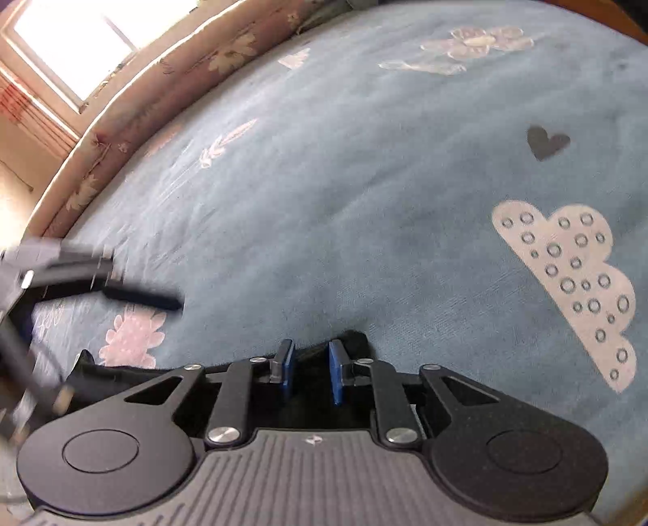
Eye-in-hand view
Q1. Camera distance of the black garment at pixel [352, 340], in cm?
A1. 14.9 centimeters

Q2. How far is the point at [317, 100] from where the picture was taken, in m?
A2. 0.307 meters

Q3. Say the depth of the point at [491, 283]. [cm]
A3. 12.9 centimeters

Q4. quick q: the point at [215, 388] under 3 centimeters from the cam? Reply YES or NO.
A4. NO

